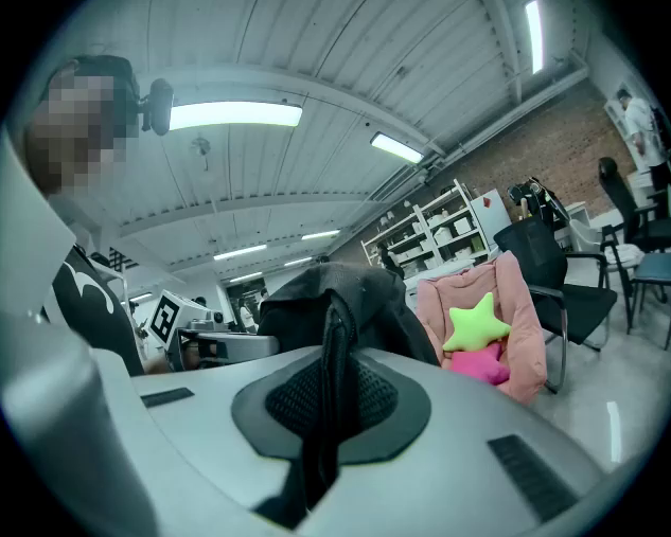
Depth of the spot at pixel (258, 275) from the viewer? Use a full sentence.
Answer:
Measured from the camera, the spot at pixel (258, 275) is 5.11 m away.
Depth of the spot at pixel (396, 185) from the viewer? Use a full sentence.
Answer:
Measured from the camera, the spot at pixel (396, 185) is 3.41 m away.
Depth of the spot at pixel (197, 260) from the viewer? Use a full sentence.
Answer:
Measured from the camera, the spot at pixel (197, 260) is 3.53 m away.
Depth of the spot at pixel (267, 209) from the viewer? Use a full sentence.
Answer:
Measured from the camera, the spot at pixel (267, 209) is 3.02 m away.
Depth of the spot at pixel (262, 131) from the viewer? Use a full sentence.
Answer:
Measured from the camera, the spot at pixel (262, 131) is 1.44 m away.
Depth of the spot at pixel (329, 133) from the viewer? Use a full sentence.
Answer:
Measured from the camera, the spot at pixel (329, 133) is 1.82 m away.
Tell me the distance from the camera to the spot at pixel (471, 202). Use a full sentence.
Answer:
The photo places the spot at pixel (471, 202) at a depth of 2.33 m.
